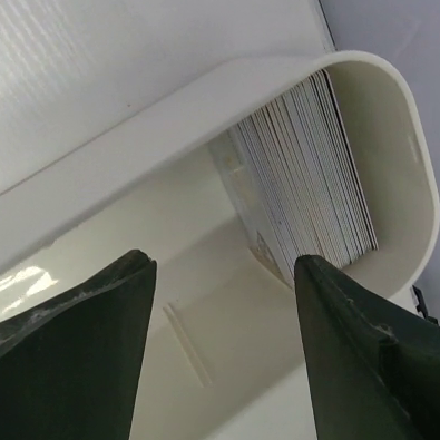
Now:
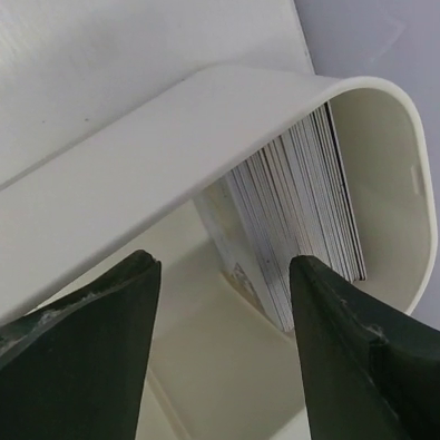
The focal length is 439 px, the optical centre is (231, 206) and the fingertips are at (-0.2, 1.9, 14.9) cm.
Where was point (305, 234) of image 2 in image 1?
[314, 200]
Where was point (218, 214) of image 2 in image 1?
[241, 187]
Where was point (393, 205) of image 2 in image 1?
[397, 174]
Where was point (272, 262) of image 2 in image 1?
[284, 224]
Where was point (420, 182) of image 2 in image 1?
[418, 151]
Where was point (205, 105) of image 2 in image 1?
[221, 85]
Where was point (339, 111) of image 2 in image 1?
[339, 85]
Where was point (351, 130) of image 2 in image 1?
[352, 104]
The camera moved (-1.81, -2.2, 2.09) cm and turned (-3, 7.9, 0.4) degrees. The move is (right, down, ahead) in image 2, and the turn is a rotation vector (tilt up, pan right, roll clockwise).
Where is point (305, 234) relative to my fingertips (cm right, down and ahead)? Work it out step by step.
Same point in image 1: (314, 200)
Lens distortion: small
Without the rotation = (314, 200) rotated by (3, -7.9, -0.4) degrees = (252, 177)
Parallax in y = 177 - 234 = -57 px
Pixels from centre = 177 - 206 = -29 px
Depth = (focal length × move down - pixels from centre × move ahead) / parallax = (439 × (-2.2) - (-29) × 2.09) / (-57) = (-965.8 - (-60.61)) / (-57) = -905.19 / (-57) = 15.9 cm
Right of the camera = (x - centre x) × depth / focal length = (305 - 231) × 15.9 / 439 = 2.7 cm
Down from the camera = (y - centre y) × depth / focal length = (234 - 206) × 15.9 / 439 = 1.0 cm
From the fingertips = (right, down, depth) - fingertips = (2.7, 1.0, 15.9) - (-0.2, 1.9, 14.9) = (2.9, -0.9, 1.0) cm
Is that point where the fingertips would close? maybe
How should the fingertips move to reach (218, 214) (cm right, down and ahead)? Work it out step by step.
Same point in image 1: (241, 187)
Lens distortion: small
Without the rotation = (241, 187) rotated by (3, -7.9, -0.4) degrees = (180, 164)
Parallax in y = 164 - 214 = -50 px
Pixels from centre = 164 - 206 = -42 px
Depth = (focal length × move down - pixels from centre × move ahead) / parallax = (439 × (-2.2) - (-42) × 2.09) / (-50) = (-965.8 - (-87.78)) / (-50) = -878.02 / (-50) = 17.6 cm
Right of the camera = (x - centre x) × depth / focal length = (218 - 231) × 17.6 / 439 = -0.5 cm
Down from the camera = (y - centre y) × depth / focal length = (214 - 206) × 17.6 / 439 = 0.3 cm
From the fingertips = (right, down, depth) - fingertips = (-0.5, 0.3, 17.6) - (-0.2, 1.9, 14.9) = (-0.3, -1.6, 2.7) cm
Is that point where the fingertips would close? no
